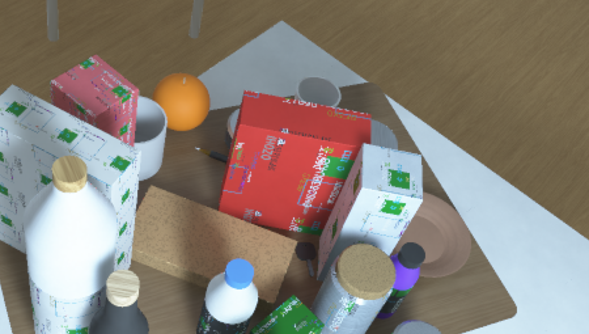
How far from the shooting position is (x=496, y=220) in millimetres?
1154

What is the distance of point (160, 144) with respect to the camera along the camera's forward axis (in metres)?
1.026

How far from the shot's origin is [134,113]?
91.8 centimetres

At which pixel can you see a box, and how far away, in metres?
[207,244], 0.985 metres

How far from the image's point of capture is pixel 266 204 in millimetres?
1019

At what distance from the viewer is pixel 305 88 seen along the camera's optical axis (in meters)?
1.142

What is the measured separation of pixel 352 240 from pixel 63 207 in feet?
1.270

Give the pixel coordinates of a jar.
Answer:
(354, 294)

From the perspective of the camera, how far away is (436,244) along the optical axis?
3.597 feet

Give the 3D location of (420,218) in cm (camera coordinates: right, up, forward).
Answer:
(17.9, -7.3, 111.9)

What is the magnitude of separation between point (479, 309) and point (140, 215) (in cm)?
46.7

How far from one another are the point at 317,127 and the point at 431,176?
1.033ft

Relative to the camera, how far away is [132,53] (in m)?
2.066

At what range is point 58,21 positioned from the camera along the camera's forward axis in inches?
78.57

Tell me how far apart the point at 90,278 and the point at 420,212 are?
54.0 cm

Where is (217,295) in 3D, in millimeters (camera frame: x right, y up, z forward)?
(-82, -138, 827)
